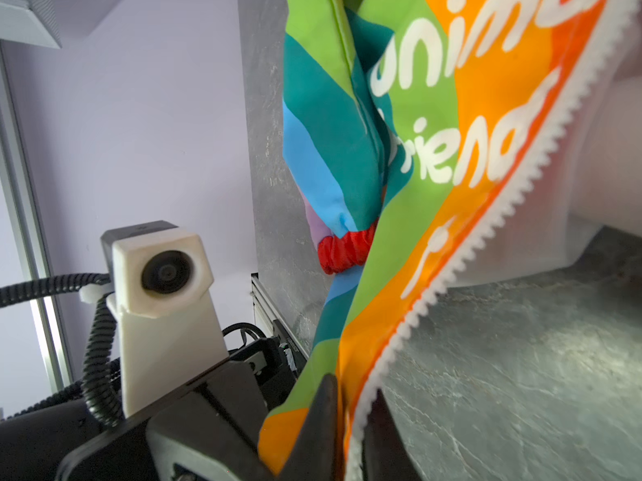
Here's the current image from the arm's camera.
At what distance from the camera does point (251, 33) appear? 49.4 cm.
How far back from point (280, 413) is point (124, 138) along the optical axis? 46.9 cm.
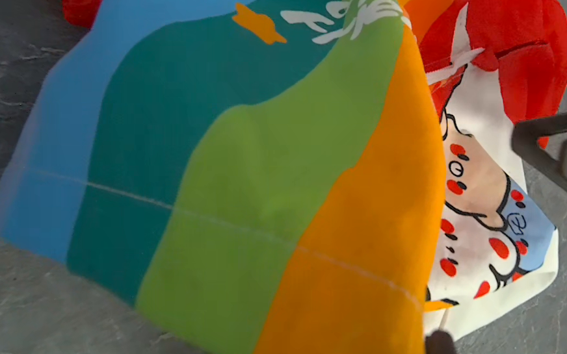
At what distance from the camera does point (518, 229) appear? 26.4 cm.
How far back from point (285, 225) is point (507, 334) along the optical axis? 29.1 cm.
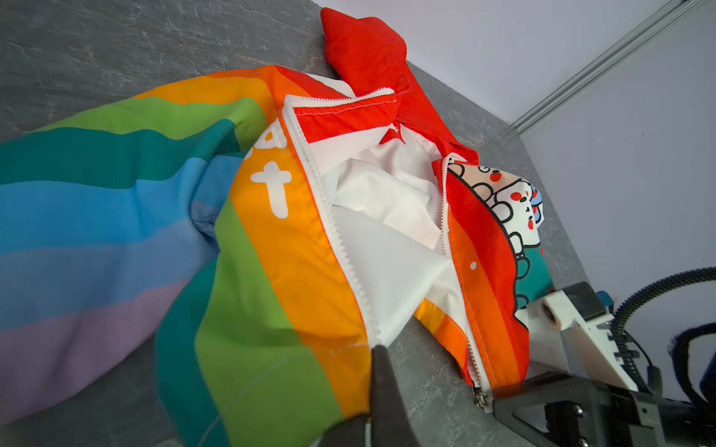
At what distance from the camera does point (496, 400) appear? 22.6 cm.
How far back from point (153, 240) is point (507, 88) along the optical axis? 48.8 cm.
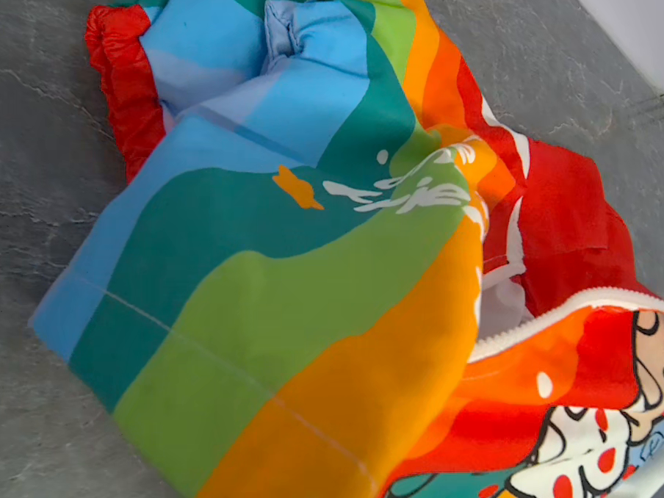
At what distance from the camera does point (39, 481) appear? 17.9 cm.
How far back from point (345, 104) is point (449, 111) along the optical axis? 10.9 cm.
